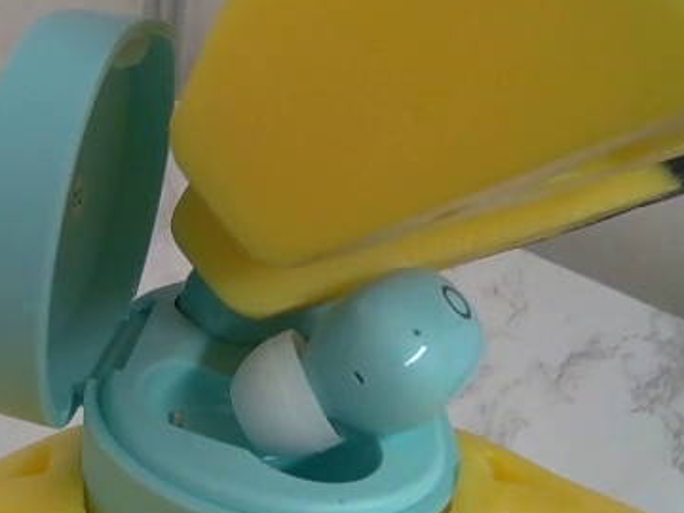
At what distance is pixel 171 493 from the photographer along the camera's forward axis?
68 mm

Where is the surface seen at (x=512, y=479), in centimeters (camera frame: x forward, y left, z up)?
(8.0, -1.8, -2.4)

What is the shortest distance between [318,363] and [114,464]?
0.072 feet

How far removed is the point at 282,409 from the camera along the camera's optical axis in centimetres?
7.4

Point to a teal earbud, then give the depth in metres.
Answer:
(390, 358), 0.071 metres

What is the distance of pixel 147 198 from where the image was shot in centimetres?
11.1

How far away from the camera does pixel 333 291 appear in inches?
3.03

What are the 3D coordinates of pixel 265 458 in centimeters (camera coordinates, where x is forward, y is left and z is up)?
(7.7, 0.8, -2.1)

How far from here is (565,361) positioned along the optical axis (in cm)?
58.8

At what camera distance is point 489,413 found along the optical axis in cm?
52.8

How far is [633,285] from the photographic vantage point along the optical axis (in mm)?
749

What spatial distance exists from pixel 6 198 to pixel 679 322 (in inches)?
26.69

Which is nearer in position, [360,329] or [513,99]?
[513,99]

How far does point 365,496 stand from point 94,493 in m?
0.028

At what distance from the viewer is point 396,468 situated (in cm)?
7.4

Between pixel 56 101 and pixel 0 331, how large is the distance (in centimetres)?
2.3

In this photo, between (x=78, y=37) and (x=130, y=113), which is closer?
(x=78, y=37)

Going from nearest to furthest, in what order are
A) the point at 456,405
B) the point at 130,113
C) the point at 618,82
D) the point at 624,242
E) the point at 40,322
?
the point at 618,82, the point at 40,322, the point at 130,113, the point at 456,405, the point at 624,242
